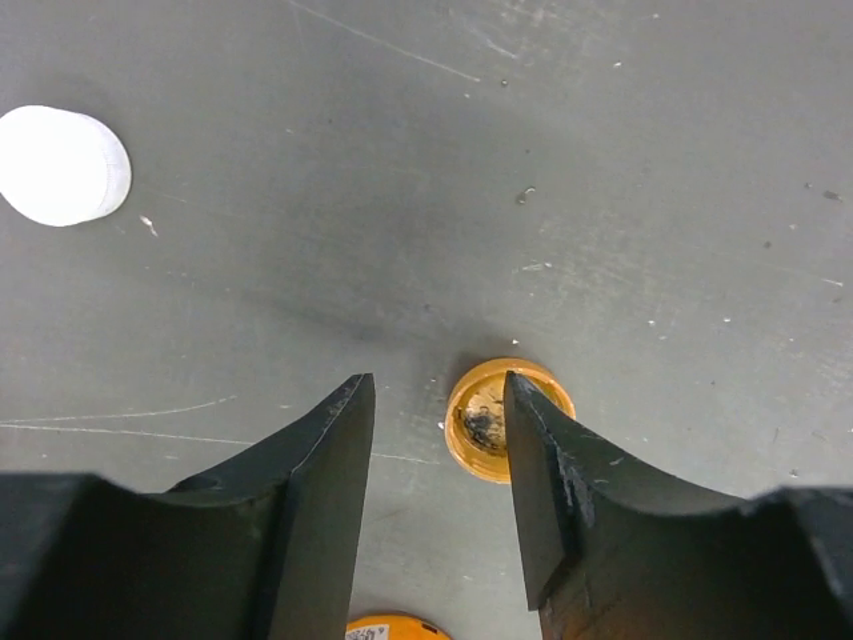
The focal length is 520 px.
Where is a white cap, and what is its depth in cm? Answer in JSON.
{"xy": [60, 166], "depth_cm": 14.1}
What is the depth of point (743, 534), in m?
0.04
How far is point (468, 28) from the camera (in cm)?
13.9
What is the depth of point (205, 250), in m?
0.16
